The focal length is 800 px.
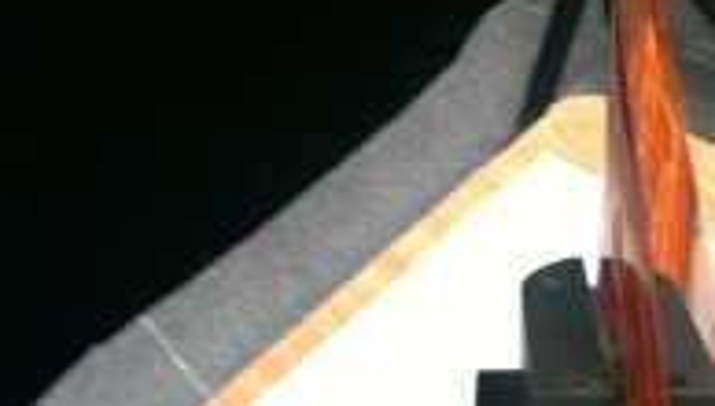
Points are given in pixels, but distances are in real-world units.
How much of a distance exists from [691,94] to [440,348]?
114.2 cm

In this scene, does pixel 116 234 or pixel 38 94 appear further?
pixel 116 234

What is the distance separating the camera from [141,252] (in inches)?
51.38

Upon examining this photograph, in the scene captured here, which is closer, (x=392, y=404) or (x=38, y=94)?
(x=392, y=404)

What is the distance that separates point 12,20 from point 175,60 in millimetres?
201

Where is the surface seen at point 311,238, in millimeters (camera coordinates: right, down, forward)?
(-72, 62, 1421)

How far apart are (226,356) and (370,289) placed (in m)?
0.94

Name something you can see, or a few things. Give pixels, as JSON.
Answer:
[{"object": "pouch", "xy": [654, 116]}]

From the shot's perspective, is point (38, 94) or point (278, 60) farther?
point (278, 60)

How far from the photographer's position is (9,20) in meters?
1.05

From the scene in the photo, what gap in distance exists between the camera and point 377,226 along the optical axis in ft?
4.51

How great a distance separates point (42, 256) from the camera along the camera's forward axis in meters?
1.22

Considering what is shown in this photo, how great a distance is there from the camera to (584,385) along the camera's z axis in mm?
76

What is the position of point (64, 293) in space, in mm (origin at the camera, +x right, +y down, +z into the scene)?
(-416, 136, 1268)

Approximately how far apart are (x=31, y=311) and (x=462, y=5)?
83.5 cm

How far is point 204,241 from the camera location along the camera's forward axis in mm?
1357

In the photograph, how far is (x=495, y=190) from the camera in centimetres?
44.5

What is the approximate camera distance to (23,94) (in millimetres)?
1100
